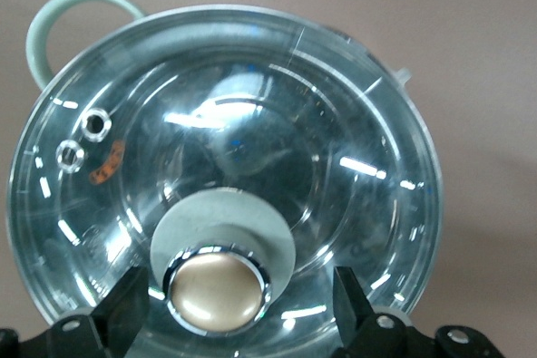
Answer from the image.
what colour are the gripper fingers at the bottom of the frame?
black

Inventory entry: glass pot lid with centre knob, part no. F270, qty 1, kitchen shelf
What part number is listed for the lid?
The lid is listed as part number F270.

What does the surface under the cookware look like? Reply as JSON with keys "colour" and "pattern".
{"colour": "brownish beige", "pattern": "plain"}

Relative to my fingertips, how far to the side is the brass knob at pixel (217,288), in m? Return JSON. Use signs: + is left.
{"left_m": 0.008}

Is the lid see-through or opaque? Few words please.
see-through, with shiny reflections

